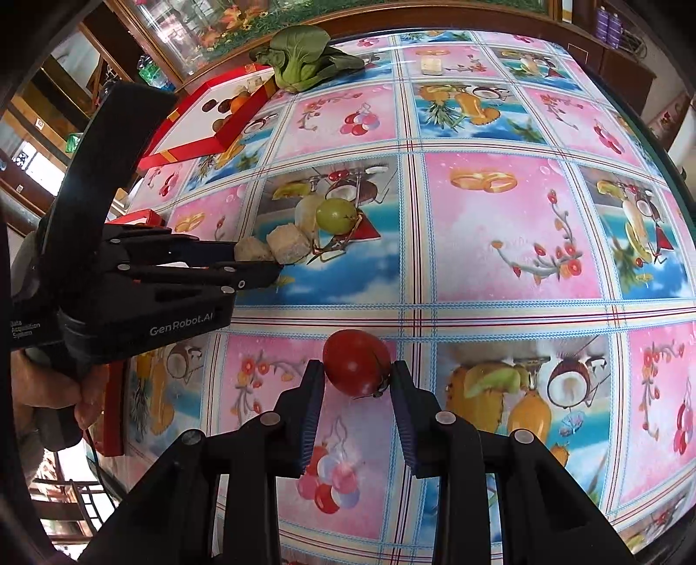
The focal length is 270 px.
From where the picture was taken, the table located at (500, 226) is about 15.7 cm away.
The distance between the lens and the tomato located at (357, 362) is 11.0 cm.
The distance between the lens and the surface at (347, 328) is 16.2 cm.
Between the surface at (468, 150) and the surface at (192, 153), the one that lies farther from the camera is the surface at (192, 153).
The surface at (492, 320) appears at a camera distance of 14.1 cm.
